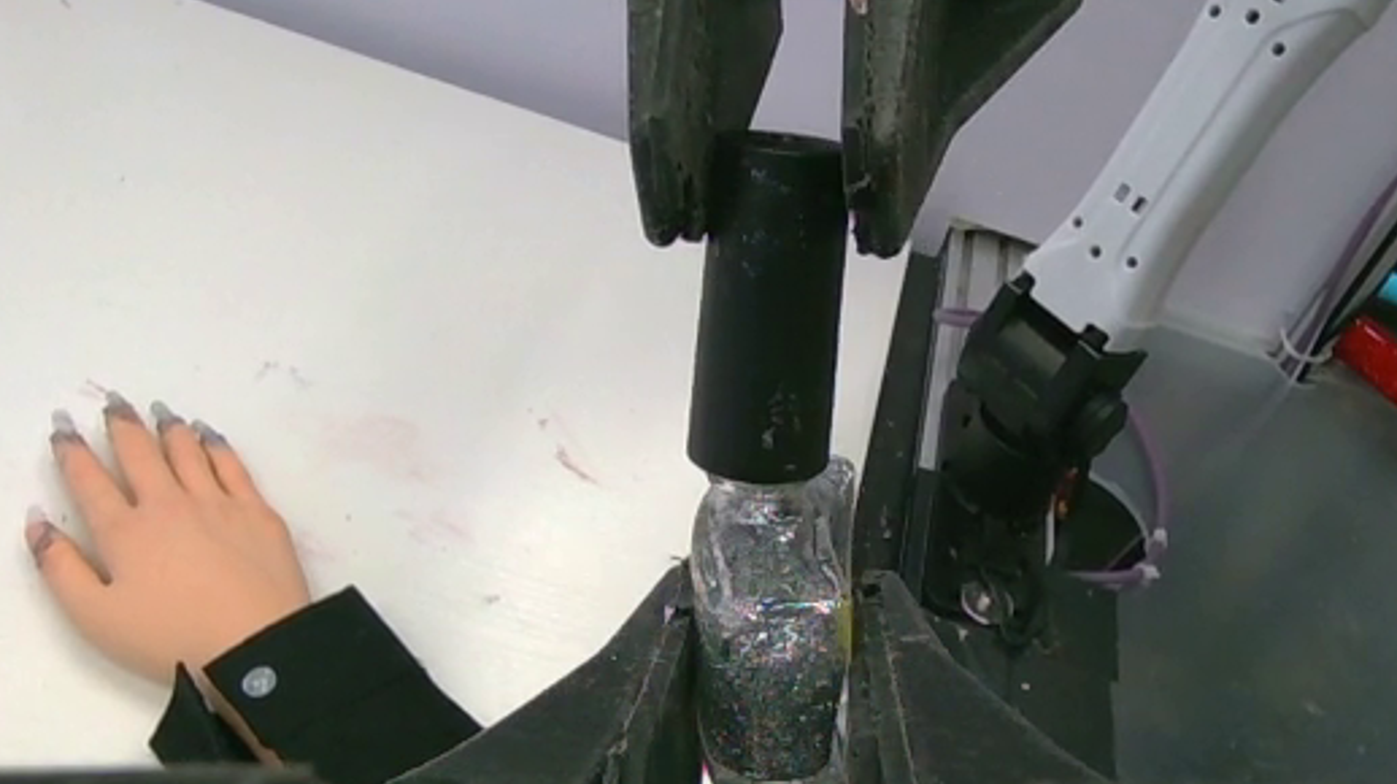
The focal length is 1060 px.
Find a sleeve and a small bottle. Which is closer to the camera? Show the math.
Sleeve: at (331, 693), depth ≈ 39.9 cm
Small bottle: at (768, 544), depth ≈ 11.0 cm
Comparison: 11.0 < 39.9
Closer to the camera: small bottle
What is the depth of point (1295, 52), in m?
0.45
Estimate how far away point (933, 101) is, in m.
0.12
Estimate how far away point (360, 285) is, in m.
0.63
